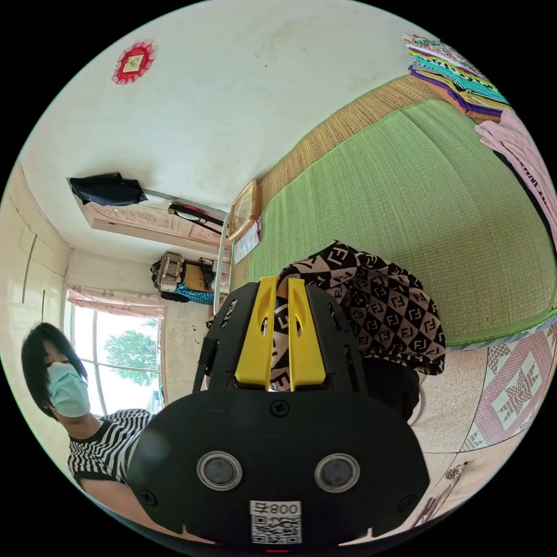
Along the camera's viewing axis, pixel (147, 292) is 8.1 feet out.
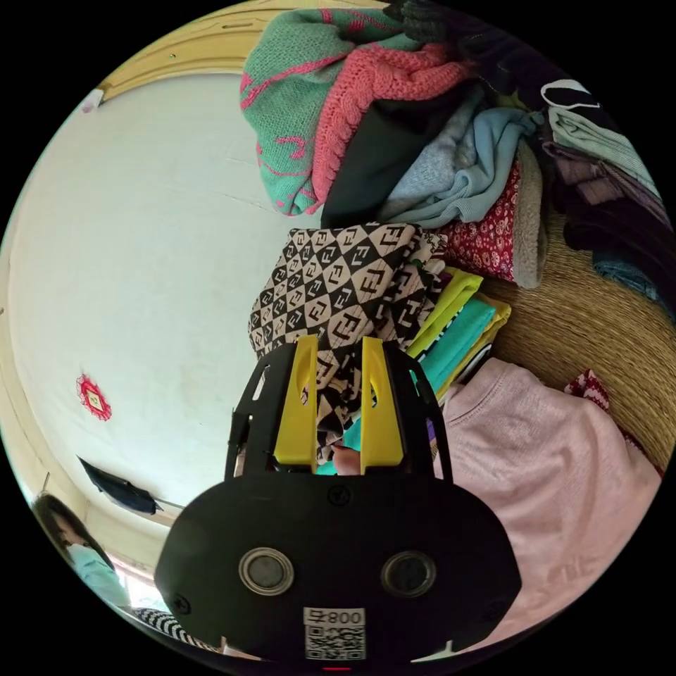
Along the camera's viewing axis, pixel (465, 291) is 0.6 feet out.
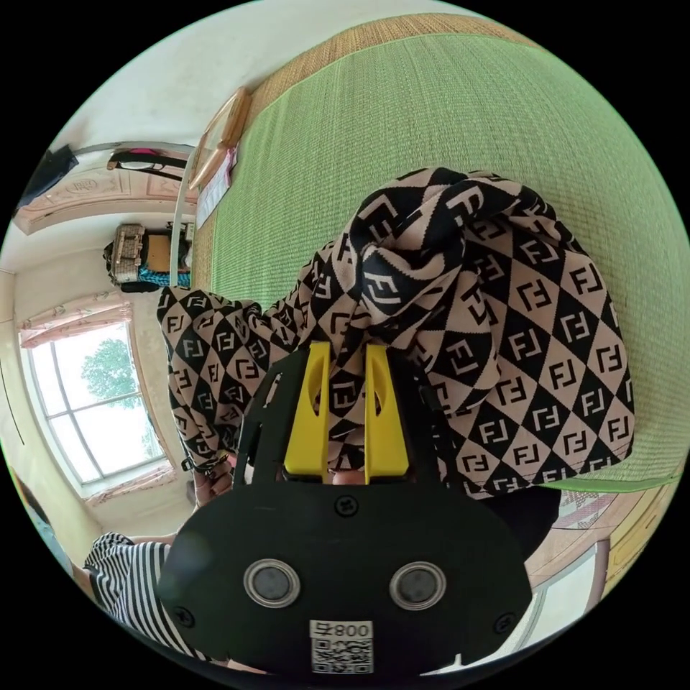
Along the camera's viewing axis, pixel (307, 450) is 0.2 feet out.
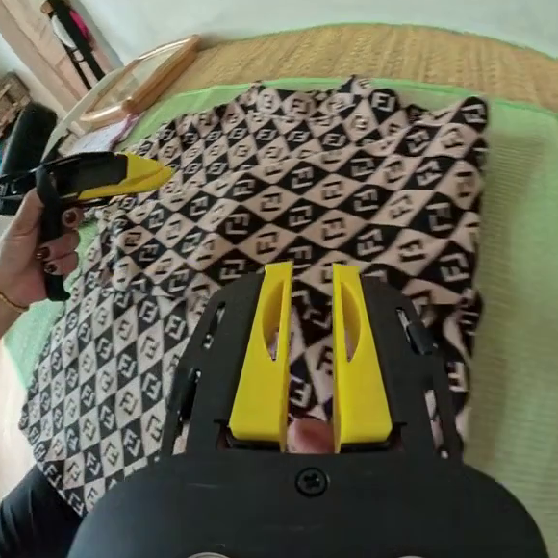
Along the camera's viewing axis, pixel (296, 408) is 0.8 feet out.
